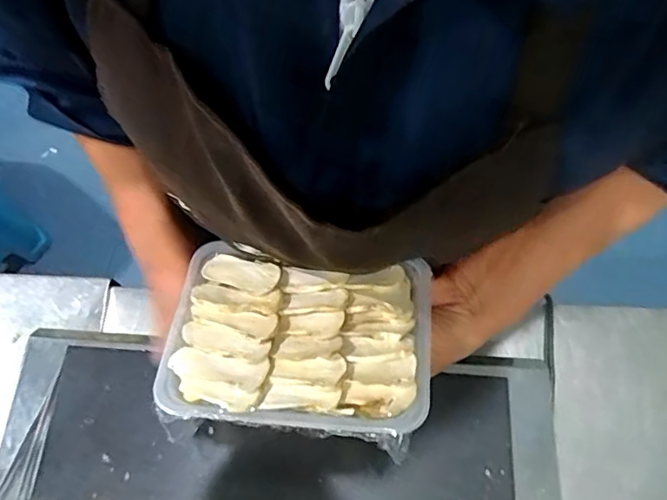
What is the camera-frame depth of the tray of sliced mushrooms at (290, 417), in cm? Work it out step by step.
Edge pixels: (169, 331), (429, 355)
True span across the view ≈ 16.7 cm
Span in pixels = √((429 - 169)² + (355 - 331)²) = 261 px
Focal length ≈ 540 px
Depth = focal length · true span / span in pixels = 540 · 16.7 / 261 = 34.6 cm
